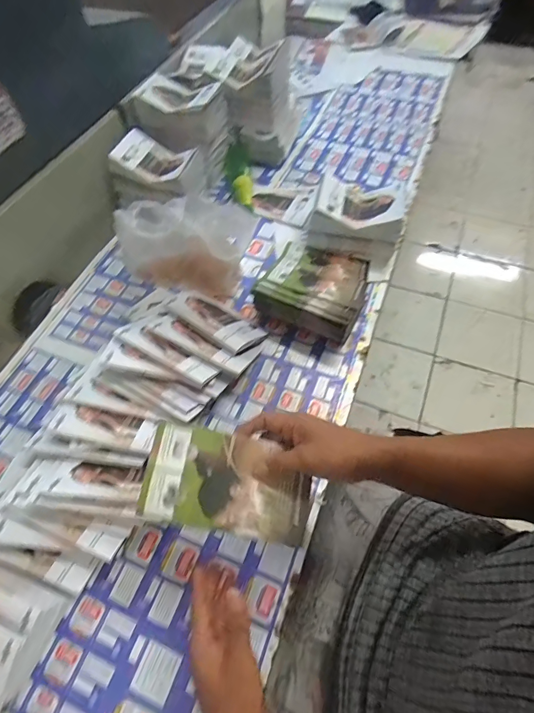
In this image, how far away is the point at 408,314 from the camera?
1.561 metres

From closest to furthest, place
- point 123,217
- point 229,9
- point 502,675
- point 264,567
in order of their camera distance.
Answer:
point 502,675
point 264,567
point 123,217
point 229,9

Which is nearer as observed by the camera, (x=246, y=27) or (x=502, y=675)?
(x=502, y=675)

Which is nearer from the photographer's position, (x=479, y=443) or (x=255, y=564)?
(x=479, y=443)

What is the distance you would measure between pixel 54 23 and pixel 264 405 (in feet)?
2.680

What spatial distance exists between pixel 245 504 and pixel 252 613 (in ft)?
0.606

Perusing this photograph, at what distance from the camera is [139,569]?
51.7cm

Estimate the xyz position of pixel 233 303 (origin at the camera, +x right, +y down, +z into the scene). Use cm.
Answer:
(-6.7, -10.4, 75.5)

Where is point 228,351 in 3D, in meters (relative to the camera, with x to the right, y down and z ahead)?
(-0.064, -0.009, 0.639)

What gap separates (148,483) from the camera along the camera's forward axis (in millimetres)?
403

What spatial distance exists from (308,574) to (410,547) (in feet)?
0.509

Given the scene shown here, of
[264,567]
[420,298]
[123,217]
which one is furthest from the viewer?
[420,298]

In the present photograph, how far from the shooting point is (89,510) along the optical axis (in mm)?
496

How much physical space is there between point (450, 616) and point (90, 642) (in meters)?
0.423

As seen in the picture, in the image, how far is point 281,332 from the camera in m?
0.717

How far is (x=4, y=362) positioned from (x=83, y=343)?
0.503 ft

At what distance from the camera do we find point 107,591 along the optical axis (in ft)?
1.641

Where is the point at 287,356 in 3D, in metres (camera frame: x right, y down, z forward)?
(0.036, 0.000, 0.685)

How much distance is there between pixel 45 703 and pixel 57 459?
0.917 feet

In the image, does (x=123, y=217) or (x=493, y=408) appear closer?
(x=123, y=217)

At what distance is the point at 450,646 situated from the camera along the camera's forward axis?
307 mm

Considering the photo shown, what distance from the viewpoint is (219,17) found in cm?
122.2

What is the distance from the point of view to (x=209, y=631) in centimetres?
37.1
